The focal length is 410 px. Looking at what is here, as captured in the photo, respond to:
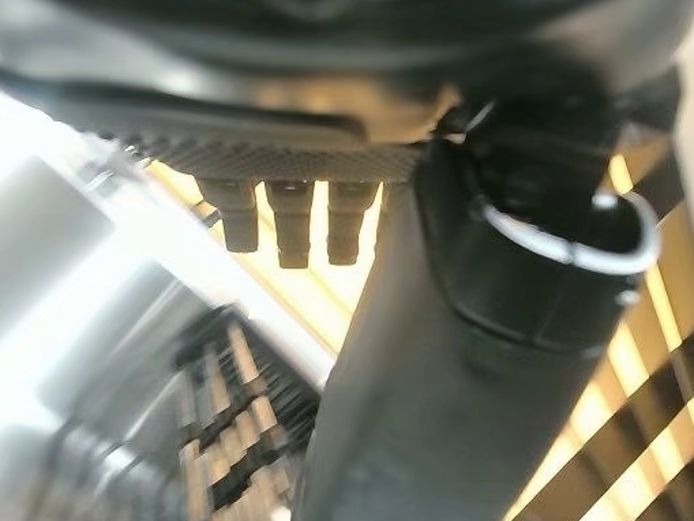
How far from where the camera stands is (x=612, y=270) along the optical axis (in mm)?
47

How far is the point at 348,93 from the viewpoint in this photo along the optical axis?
2.08 inches

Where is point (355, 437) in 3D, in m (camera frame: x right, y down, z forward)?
(0.001, 0.030, 0.068)

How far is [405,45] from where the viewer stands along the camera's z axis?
0.154 feet

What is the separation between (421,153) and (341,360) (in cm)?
3.8

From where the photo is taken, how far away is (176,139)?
0.066m

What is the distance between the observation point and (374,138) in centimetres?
6.1

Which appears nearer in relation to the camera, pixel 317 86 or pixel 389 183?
pixel 317 86

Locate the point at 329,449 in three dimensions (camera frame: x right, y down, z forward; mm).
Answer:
(-3, 35, 74)

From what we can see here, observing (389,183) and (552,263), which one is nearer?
(552,263)

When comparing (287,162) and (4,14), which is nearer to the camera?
(4,14)

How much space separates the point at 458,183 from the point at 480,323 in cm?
1.8

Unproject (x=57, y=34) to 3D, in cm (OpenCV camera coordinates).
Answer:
(-3.1, -2.4, 4.6)

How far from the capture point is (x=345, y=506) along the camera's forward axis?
0.076 meters

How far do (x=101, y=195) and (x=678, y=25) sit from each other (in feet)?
1.443

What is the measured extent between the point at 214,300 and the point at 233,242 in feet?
1.118

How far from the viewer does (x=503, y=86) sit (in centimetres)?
5.1

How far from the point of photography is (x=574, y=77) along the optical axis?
5.0cm

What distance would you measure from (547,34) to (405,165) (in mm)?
28

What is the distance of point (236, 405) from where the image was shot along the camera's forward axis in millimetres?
305

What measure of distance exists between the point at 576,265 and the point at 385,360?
2.9 cm
